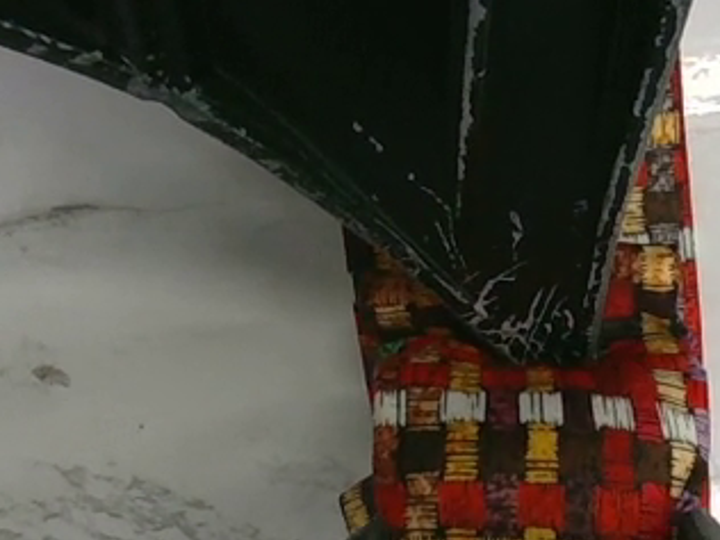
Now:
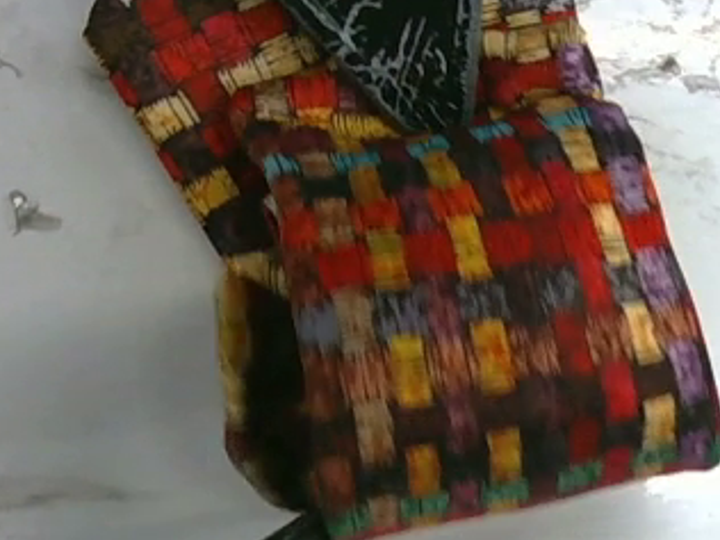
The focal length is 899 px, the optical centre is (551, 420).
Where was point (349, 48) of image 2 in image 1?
moved
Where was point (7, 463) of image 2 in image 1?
[33, 183]
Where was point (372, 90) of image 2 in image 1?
moved
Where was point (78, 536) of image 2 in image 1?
[101, 256]
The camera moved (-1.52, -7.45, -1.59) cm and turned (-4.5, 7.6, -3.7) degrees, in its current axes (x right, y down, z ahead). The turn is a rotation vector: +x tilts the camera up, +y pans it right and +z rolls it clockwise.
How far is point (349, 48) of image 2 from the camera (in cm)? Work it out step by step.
Same point in image 1: it moved, so can't triangulate
Depth ≈ 13.9 cm
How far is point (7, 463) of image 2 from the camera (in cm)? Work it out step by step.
Same point in image 1: (33, 183)
Lens distortion: small
With the camera's turn undone = (33, 183) rotated by (4.5, -7.6, 3.7) degrees = (-136, 38)
Disparity in y = 38 − 463 = -425 px
Pixels from centre = 38 − 420 = -382 px
Depth = (focal length × move down − pixels from centre × move ahead) / disparity = (899 × (-7.45) − (-382) × (-1.59)) / (-425) = (-6697.55 − 607.38) / (-425) = -7304.93 / (-425) = 17.2 cm
